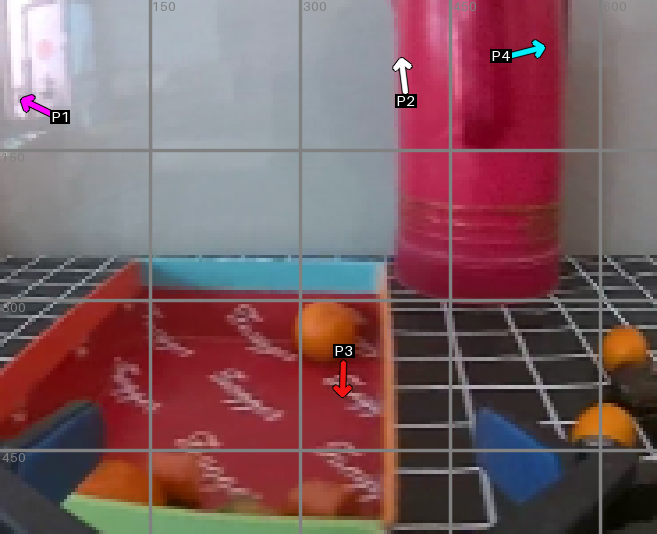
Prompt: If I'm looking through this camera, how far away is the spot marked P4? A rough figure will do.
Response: That's 41 centimetres.

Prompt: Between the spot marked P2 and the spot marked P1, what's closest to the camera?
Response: The spot marked P2 is nearer the lens.

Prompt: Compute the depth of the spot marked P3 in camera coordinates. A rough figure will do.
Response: About 33 centimetres.

